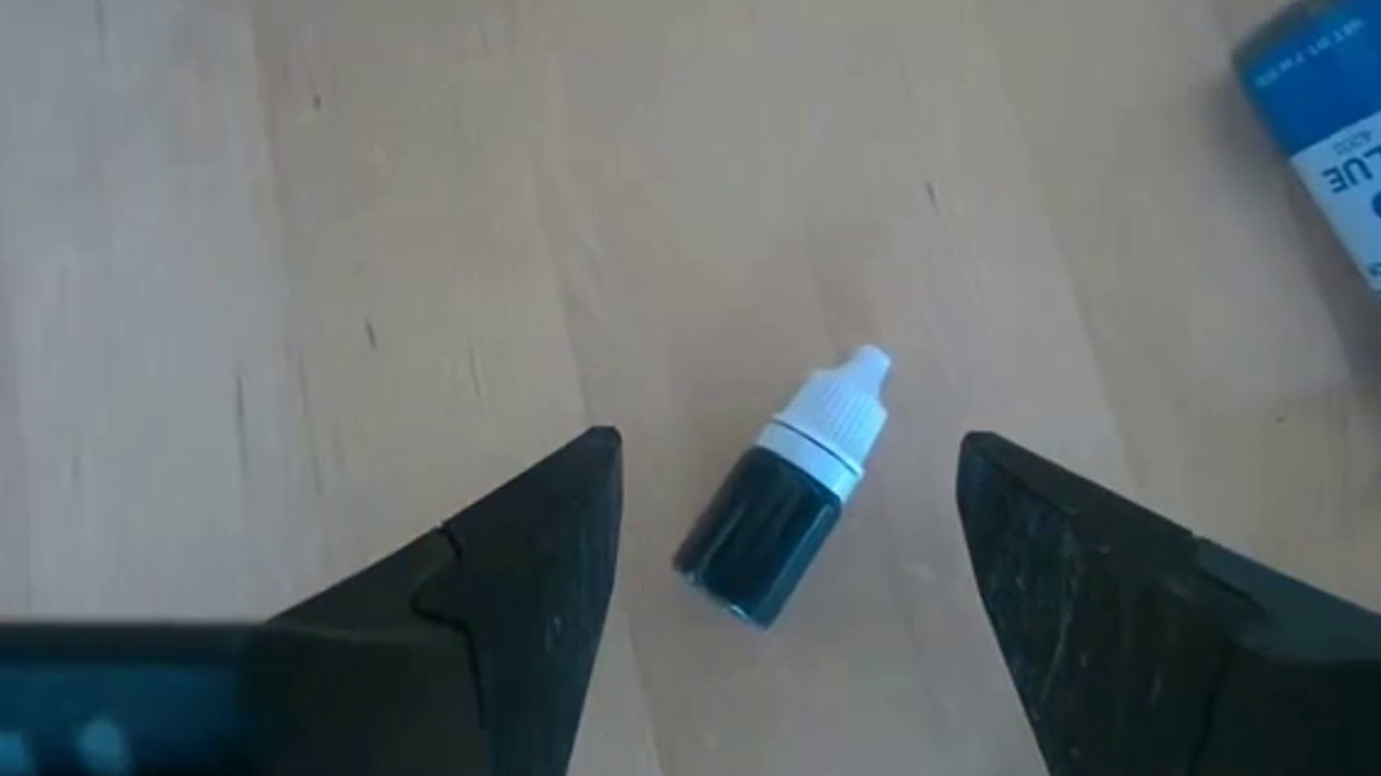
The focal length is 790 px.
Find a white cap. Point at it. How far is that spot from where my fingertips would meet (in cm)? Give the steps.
Where the fingertips would meet: pixel (798, 484), depth: about 10.9 cm
White cap: pixel (823, 432), depth: about 12.4 cm
Ahead = object depth - fingertip depth = 12.4 - 10.9 = 1.5 cm
Right of the fingertips: about 0.5 cm
Down from the fingertips: about -0.6 cm
Straight-line distance = sqrt(ahead^2 + right^2 + down^2) = sqrt(1.5^2 + 0.5^2 + (-0.6)^2) = 1.7 cm
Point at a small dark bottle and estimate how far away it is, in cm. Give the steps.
Pixel: (767, 520)
Opposite edges: (717, 599), (882, 352)
Span in pixels = sqrt((882 - 717)^2 + (599 - 352)^2) = 297 px
True span: about 4.8 cm
Depth = focal length * true span / span in pixels = 790 * 4.8 / 297 = 12.8 cm
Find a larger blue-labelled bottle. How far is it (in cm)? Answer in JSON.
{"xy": [1372, 67], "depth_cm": 12.7}
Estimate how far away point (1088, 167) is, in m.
0.15
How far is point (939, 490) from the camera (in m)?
0.14
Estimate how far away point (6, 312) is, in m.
0.14
